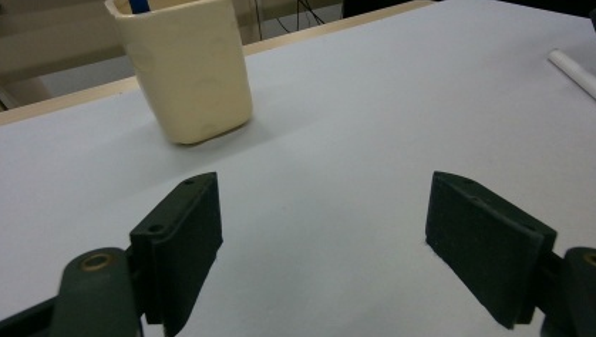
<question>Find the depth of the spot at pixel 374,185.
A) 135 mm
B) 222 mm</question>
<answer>B) 222 mm</answer>
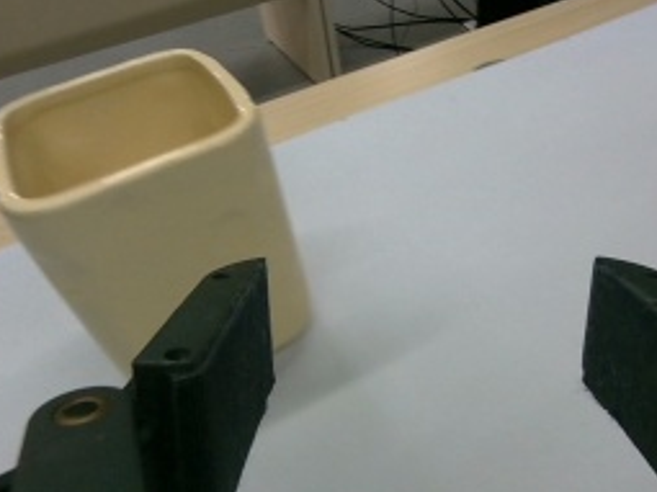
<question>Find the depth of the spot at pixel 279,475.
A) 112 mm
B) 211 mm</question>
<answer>B) 211 mm</answer>
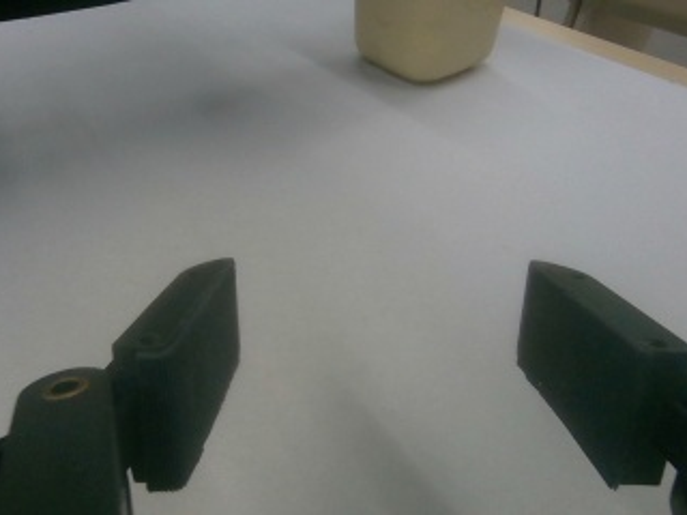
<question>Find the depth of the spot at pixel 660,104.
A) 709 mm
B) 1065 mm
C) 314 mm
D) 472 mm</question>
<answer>C) 314 mm</answer>
